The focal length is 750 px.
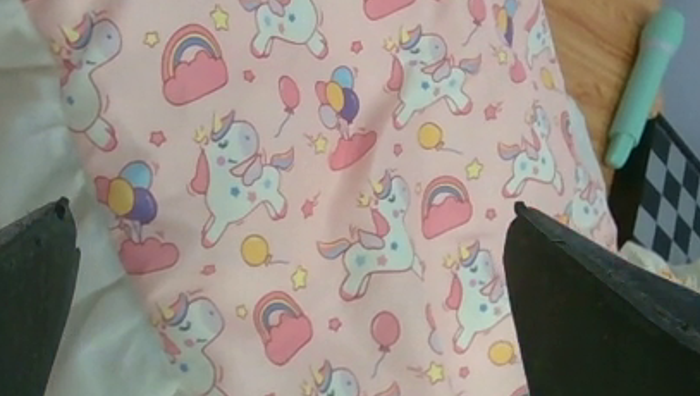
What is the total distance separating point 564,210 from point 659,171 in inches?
16.47

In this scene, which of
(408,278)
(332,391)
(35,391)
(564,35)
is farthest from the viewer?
(564,35)

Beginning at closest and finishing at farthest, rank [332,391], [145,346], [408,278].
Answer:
[145,346] → [332,391] → [408,278]

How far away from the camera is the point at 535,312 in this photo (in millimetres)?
134

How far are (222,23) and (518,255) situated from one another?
0.687 feet

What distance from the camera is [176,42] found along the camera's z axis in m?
0.297

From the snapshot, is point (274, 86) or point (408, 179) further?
point (408, 179)

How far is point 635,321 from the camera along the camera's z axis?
0.322 ft

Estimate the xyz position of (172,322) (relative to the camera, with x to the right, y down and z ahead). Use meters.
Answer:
(-0.074, 0.051, 0.308)

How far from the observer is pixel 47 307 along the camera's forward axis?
13.0 cm

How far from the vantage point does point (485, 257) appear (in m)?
0.428

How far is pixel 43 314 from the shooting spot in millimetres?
128

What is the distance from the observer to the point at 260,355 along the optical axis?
1.064ft

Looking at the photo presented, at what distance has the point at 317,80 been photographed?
354mm

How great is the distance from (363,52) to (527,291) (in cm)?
25.5

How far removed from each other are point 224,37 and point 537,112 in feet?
0.721

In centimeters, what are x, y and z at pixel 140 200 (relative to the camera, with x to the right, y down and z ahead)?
(-8.5, 0.1, 29.7)

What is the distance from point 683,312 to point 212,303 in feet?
0.787

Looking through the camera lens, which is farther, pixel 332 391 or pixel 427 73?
pixel 427 73

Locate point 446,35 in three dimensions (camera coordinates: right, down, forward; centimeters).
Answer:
(5.2, -8.9, 40.3)

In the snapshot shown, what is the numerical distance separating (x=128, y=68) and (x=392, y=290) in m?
0.168

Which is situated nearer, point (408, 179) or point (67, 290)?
point (67, 290)

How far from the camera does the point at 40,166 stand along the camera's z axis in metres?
0.296
